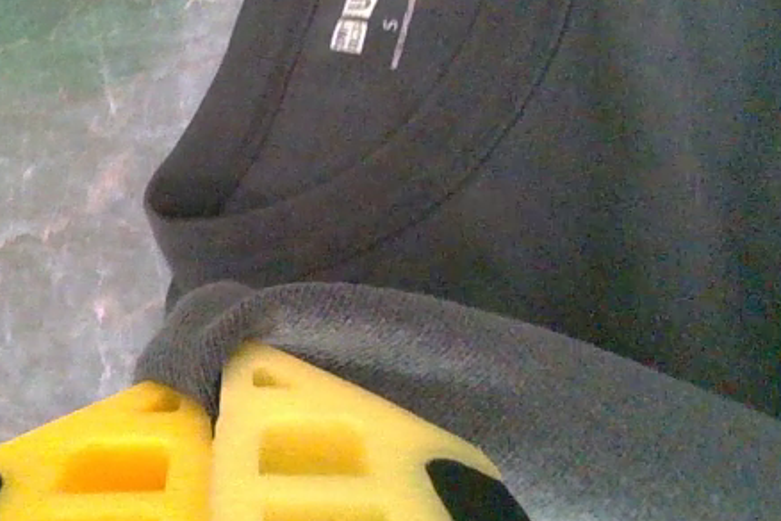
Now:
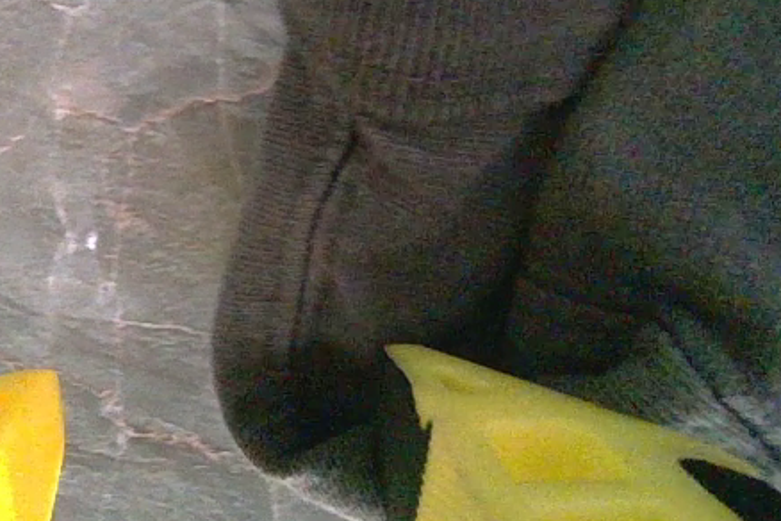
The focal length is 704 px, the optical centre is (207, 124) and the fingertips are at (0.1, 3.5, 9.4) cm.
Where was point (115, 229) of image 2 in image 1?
[125, 364]
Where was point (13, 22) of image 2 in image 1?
[80, 278]
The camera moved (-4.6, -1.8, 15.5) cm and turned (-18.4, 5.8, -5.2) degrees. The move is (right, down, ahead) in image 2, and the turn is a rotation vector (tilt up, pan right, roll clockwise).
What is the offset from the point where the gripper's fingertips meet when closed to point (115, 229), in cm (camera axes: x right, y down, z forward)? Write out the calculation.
In image 1: (125, 364)
Lens distortion: small
Without the rotation = (125, 364) rotated by (18.4, -5.8, 5.2) degrees = (47, 120)
Disparity in y = 120 - 229 = -109 px
Pixels from centre = 120 - 124 = -4 px
Depth = (focal length * move down - pixels from centre * move ahead) / disparity = (704 * (-1.8) - (-4) * 15.5) / (-109) = (-1267.2 - (-62)) / (-109) = -1205.2 / (-109) = 11.1 cm
Right of the camera = (x - centre x) * depth / focal length = (115 - 207) * 11.1 / 704 = -1.5 cm
Down from the camera = (y - centre y) * depth / focal length = (229 - 124) * 11.1 / 704 = 1.7 cm
From the fingertips = (right, down, depth) - fingertips = (-1.5, 1.7, 11.1) - (0.1, 3.5, 9.4) = (-1.6, -1.8, 1.7) cm
Between the fingers? no
